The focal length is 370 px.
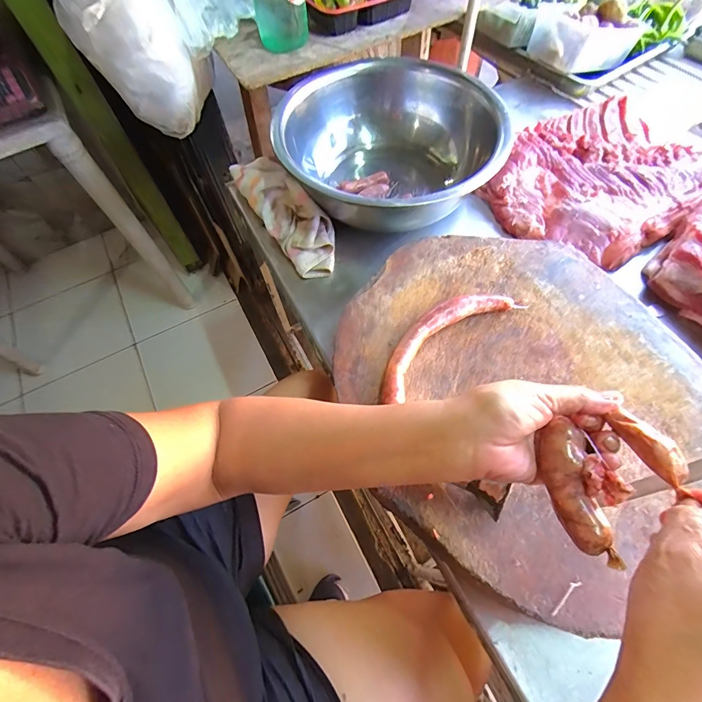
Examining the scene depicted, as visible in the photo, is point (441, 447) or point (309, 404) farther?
point (309, 404)

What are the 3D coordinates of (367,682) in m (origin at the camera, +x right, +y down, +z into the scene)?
(0.018, 0.362, 0.408)

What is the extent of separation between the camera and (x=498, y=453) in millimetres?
262

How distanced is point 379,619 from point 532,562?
229mm

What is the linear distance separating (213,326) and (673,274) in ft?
4.123

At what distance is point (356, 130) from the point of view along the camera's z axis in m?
0.702

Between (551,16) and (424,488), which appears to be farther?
(551,16)

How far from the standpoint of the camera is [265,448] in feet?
1.024

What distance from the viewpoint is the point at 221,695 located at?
282 mm

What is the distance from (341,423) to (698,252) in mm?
586

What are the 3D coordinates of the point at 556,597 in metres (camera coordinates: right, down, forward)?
(0.176, 0.212, 0.322)

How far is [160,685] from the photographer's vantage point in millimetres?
219

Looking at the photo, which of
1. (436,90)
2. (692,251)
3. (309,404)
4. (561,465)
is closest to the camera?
(561,465)

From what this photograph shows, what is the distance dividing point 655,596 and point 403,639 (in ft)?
1.104

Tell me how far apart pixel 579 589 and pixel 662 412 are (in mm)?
206

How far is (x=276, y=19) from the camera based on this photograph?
2.201 ft

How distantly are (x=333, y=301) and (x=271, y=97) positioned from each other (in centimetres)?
56.9

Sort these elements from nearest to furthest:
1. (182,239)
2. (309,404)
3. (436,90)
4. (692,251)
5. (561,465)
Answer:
(561,465)
(309,404)
(692,251)
(436,90)
(182,239)

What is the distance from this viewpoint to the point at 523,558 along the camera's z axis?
33.5 cm

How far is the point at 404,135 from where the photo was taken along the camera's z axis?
2.347 feet

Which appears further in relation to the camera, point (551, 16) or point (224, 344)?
point (224, 344)

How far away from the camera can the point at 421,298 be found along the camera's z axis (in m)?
0.471

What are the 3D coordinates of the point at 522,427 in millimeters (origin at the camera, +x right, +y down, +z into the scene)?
(121, 54, 263)
